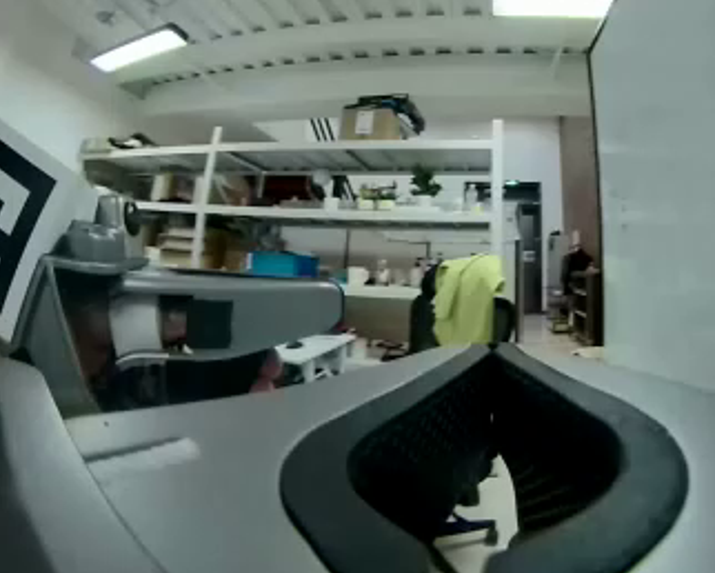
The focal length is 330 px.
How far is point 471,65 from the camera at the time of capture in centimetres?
205.8

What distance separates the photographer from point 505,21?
5.157 feet

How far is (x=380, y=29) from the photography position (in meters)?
1.975

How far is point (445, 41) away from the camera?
192.3 cm

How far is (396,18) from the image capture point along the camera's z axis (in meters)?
1.873

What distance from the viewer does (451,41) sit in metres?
1.905

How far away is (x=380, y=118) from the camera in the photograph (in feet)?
5.184
